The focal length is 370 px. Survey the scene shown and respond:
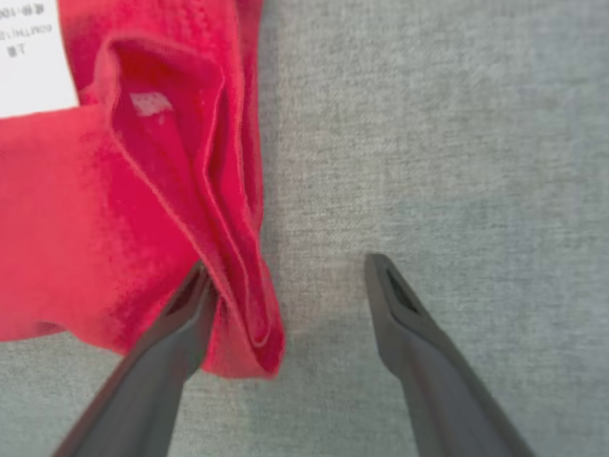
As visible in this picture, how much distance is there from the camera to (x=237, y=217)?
0.326 feet

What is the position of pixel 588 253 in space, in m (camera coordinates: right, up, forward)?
(0.070, -0.006, 0.094)

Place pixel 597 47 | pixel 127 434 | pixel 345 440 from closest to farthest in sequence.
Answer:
pixel 127 434 → pixel 597 47 → pixel 345 440

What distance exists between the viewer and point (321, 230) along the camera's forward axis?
0.10m

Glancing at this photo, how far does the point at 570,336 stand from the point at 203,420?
111 millimetres

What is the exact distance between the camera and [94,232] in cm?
10.2

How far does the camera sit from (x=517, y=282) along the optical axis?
0.10 meters

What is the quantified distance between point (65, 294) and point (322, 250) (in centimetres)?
7.8

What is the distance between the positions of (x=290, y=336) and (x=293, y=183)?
0.05m

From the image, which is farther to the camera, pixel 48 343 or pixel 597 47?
pixel 48 343

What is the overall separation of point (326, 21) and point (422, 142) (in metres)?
0.04

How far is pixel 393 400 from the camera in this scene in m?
0.11

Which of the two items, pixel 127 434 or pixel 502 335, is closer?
pixel 127 434

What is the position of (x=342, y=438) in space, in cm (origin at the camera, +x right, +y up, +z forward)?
(1.2, -6.4, 11.1)

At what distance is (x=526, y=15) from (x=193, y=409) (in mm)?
148

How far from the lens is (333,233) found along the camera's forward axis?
4.09 inches

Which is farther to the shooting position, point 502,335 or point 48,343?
point 48,343

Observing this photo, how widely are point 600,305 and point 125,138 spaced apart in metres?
0.13

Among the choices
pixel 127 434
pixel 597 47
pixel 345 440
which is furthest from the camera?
pixel 345 440

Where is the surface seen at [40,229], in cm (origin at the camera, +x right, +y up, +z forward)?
(-8.1, 0.0, 10.6)

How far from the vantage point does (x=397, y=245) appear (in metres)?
0.10

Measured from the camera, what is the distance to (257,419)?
11.6 centimetres

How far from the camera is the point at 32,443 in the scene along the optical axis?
14.1cm
